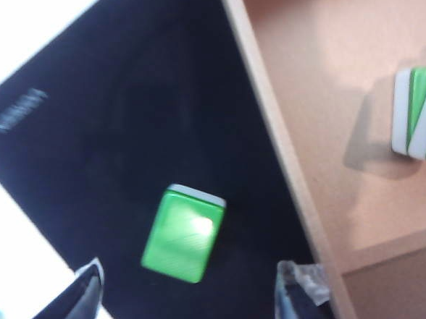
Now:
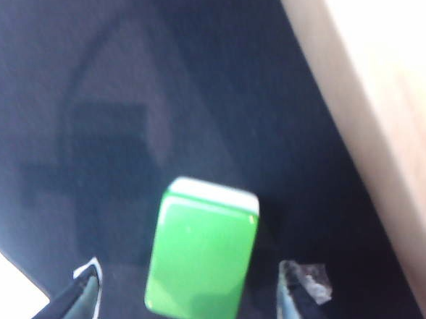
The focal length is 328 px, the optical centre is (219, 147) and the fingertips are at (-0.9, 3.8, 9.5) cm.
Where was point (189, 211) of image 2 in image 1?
[179, 201]
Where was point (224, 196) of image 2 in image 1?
[202, 195]
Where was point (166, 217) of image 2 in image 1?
[164, 203]
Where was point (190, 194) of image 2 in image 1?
[180, 192]
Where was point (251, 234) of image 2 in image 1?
[219, 219]
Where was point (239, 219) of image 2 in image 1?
[211, 208]
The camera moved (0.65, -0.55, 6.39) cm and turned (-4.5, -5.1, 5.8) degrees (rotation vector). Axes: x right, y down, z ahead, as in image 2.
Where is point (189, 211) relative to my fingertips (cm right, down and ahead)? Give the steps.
Same point in image 1: (179, 201)
Lens distortion: small
Without the rotation = (179, 201) rotated by (4.5, 5.1, -5.8) degrees = (213, 177)
Disparity in y = 177 - 211 = -34 px
Pixels from centre = 177 - 147 = 30 px
Depth = (focal length * move down - pixels from centre * move ahead) / disparity = (328 * (-0.55) - 30 * 6.39) / (-34) = (-180.4 - 191.7) / (-34) = -372.1 / (-34) = 10.9 cm
Right of the camera = (x - centre x) * depth / focal length = (189 - 219) * 10.9 / 328 = -1.0 cm
Down from the camera = (y - centre y) * depth / focal length = (211 - 147) * 10.9 / 328 = 2.1 cm
Offset = (right, down, depth) - fingertips = (-1.0, 2.1, 10.9) - (-0.9, 3.8, 9.5) = (-0.1, -1.7, 1.4) cm
Is that point where the fingertips would close? no
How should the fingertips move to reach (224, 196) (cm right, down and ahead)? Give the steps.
Same point in image 1: (202, 195)
Lens distortion: small
Without the rotation = (202, 195) rotated by (4.5, 5.1, -5.8) degrees = (235, 169)
Disparity in y = 169 - 196 = -27 px
Pixels from centre = 169 - 147 = 22 px
Depth = (focal length * move down - pixels from centre * move ahead) / disparity = (328 * (-0.55) - 22 * 6.39) / (-27) = (-180.4 - 140.58) / (-27) = -320.98 / (-27) = 11.9 cm
Right of the camera = (x - centre x) * depth / focal length = (224 - 219) * 11.9 / 328 = 0.2 cm
Down from the camera = (y - centre y) * depth / focal length = (196 - 147) * 11.9 / 328 = 1.8 cm
Offset = (right, down, depth) - fingertips = (0.2, 1.8, 11.9) - (-0.9, 3.8, 9.5) = (1.1, -2.0, 2.4) cm
Is that point where the fingertips would close? no
